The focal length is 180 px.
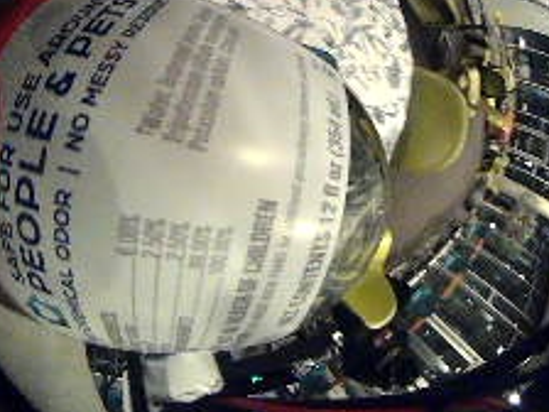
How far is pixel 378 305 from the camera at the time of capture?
1236 mm

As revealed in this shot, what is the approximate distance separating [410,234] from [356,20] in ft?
7.225

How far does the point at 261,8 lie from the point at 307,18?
9.5 centimetres

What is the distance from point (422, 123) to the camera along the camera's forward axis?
57.5 cm

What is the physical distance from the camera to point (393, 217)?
72.58 inches

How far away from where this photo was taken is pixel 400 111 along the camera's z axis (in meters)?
0.395

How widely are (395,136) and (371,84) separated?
173 mm

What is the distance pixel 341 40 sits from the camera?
10.38 inches

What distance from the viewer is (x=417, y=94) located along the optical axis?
530mm

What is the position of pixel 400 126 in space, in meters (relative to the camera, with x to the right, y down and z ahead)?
(0.358, -0.208, 0.418)

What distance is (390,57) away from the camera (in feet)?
1.018

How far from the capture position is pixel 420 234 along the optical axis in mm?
1751

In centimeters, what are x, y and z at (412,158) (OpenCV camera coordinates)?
(61.7, -18.6, 67.4)

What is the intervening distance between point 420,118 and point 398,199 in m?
1.379

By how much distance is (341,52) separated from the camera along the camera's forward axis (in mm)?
277

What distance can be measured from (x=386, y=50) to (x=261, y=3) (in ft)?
1.063

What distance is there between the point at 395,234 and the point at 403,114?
1921 mm

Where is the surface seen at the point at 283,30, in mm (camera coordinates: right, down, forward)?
(16, -294, 223)
